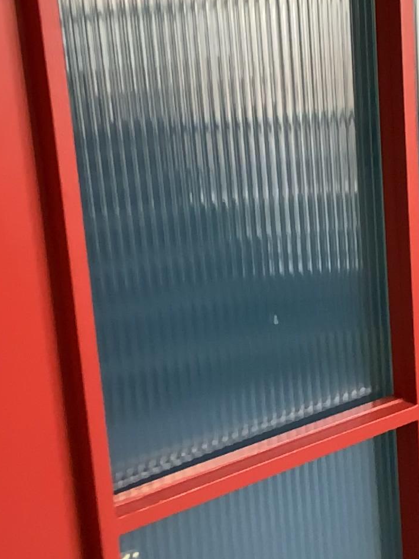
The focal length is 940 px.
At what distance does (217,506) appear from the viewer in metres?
0.97

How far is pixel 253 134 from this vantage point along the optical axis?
11.5 ft

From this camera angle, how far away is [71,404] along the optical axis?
2.75 feet

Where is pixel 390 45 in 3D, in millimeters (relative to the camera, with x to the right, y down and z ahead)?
(187, -241, 959)

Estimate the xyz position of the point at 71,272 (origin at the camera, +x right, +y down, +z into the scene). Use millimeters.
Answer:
(-116, -7, 800)

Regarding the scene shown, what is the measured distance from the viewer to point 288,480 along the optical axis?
102 centimetres

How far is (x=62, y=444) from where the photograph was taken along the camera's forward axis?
2.80 feet

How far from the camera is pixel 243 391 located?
3031 millimetres

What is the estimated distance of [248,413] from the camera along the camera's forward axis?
300cm

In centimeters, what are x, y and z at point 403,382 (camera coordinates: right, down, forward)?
(22, 12, 106)

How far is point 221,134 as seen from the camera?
352 centimetres

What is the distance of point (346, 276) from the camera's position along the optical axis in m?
3.16
